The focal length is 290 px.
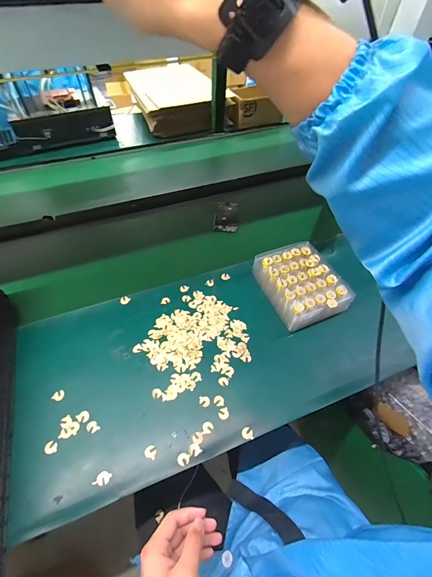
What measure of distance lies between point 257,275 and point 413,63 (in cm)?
48.9

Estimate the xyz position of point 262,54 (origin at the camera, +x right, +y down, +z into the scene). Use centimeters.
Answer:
(2.9, -14.4, 17.9)

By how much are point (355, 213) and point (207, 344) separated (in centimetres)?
40.0

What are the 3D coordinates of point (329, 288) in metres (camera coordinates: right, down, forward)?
(0.234, 0.000, 0.597)

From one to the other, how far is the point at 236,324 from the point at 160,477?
297 mm

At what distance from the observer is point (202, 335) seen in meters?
0.586

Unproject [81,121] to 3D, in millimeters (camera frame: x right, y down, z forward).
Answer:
(-485, -600, 1040)

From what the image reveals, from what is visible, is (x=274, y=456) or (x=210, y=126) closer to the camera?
(x=274, y=456)

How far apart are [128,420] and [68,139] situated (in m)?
1.036

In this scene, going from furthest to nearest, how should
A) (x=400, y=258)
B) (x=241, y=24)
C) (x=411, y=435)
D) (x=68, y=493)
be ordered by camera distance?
(x=411, y=435), (x=68, y=493), (x=400, y=258), (x=241, y=24)

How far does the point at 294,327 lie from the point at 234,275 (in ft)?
0.628

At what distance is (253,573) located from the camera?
12.43 inches

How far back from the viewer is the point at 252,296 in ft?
2.103

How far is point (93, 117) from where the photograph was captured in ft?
3.449

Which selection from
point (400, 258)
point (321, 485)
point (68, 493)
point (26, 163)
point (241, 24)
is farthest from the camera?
point (26, 163)

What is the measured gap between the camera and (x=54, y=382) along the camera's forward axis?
52.3 centimetres

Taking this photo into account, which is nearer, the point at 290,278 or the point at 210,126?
the point at 290,278

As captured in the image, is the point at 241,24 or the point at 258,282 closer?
the point at 241,24

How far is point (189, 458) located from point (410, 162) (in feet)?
1.555

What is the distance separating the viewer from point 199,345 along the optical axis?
57.2cm

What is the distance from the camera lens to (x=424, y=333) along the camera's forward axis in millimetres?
245

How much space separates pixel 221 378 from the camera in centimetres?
53.4

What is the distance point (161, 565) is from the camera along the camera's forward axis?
13.27 inches
